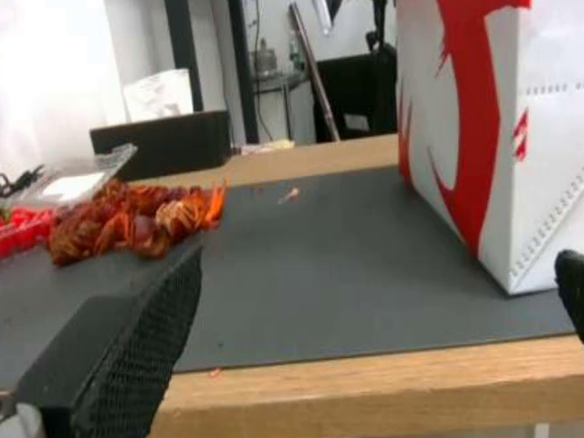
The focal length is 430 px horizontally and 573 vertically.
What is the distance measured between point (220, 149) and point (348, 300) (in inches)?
22.57

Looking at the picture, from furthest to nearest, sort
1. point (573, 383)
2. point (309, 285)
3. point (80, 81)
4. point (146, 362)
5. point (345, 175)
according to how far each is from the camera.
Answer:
1. point (80, 81)
2. point (345, 175)
3. point (309, 285)
4. point (573, 383)
5. point (146, 362)

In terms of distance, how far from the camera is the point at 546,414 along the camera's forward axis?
187 mm

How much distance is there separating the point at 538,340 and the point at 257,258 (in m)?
0.24

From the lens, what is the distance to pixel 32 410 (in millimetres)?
74

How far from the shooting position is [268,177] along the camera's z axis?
680mm

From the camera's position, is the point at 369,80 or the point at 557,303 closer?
the point at 557,303

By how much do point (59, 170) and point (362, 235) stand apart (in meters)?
0.54

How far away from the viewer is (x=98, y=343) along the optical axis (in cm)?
8.6

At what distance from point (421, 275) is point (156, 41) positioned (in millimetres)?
926

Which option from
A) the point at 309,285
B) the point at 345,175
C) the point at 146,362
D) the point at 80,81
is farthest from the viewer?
the point at 80,81

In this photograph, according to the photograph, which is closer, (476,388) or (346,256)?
(476,388)

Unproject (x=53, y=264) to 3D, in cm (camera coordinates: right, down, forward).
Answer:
(-24.4, 3.6, 46.8)

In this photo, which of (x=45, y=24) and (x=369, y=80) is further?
(x=369, y=80)

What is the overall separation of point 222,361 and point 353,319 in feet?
0.27

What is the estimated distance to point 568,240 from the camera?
9.40 inches

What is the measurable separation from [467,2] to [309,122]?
7.525 ft

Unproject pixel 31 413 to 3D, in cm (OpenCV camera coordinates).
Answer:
(-4.2, 2.4, 7.3)

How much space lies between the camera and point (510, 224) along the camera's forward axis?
0.24m

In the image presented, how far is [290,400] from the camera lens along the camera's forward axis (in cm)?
21.3

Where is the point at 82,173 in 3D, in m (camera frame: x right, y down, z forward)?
(-0.309, -0.051, 0.675)

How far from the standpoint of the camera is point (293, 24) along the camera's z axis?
2.57 metres

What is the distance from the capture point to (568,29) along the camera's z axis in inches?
8.47
